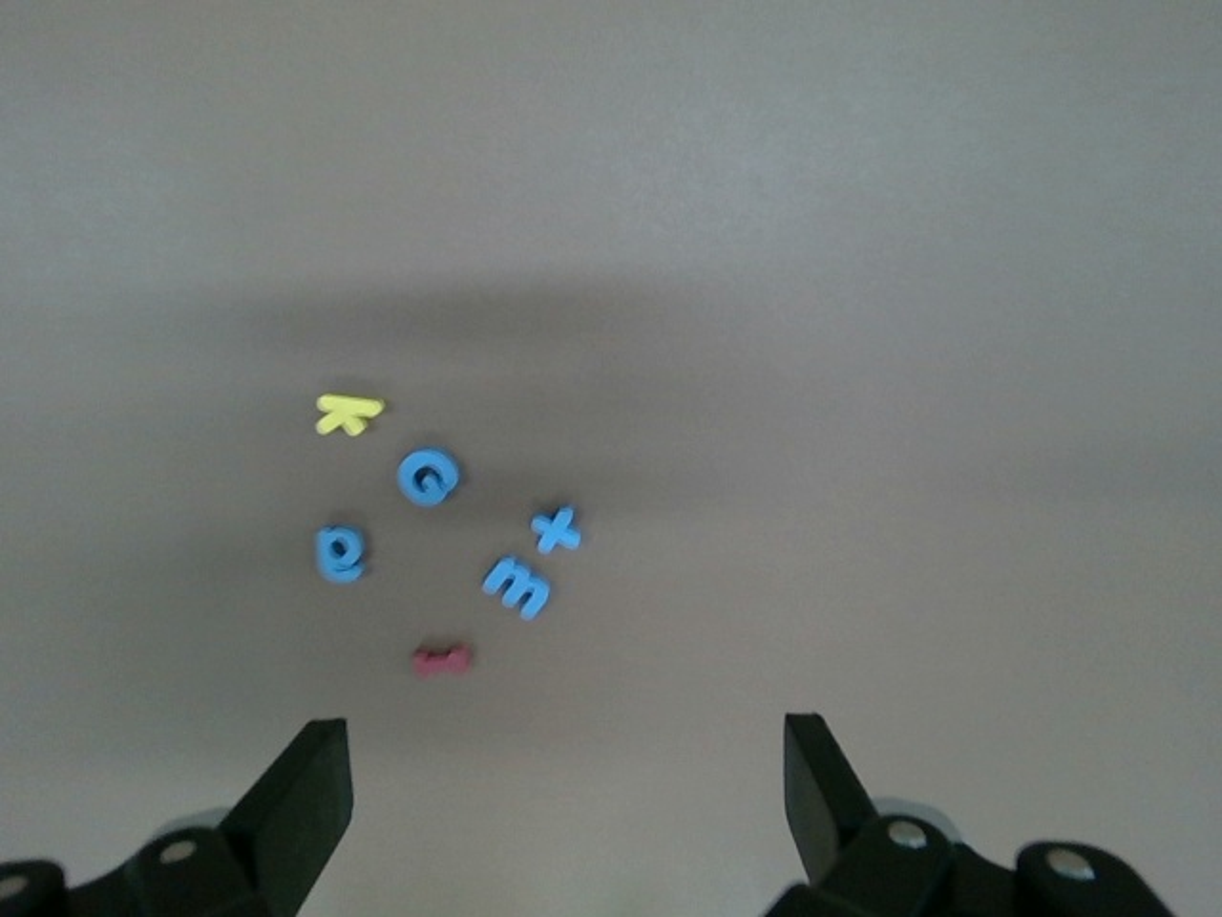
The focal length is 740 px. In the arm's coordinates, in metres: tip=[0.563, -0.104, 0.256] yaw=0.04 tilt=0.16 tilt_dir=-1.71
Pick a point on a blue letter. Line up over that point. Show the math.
Blue letter: pixel (510, 572)
Spot straight below the gripper: (604, 438)
Offset right in the picture ~ -0.056 m
Offset up in the picture ~ -0.080 m
Picture right, in the arm's axes = (cos(yaw), sin(yaw)) = (cos(0.04), sin(0.04)) = (0.999, 0.040)
Picture up, in the arm's axes = (-sin(yaw), cos(yaw)) = (-0.040, 0.999)
Move = offset right * picture right + offset up * picture up = -0.056 * (0.999, 0.040) + (-0.080) * (-0.040, 0.999) = (-0.053, -0.082) m
New position = tip + move = (0.563, -0.104) + (-0.053, -0.082) = (0.510, -0.186) m
Length of the move = sqrt((-0.053)**2 + (-0.082)**2) = 0.098 m
Lined up to begin with (within 0.02 m)? 0.098 >= 0.02, so no
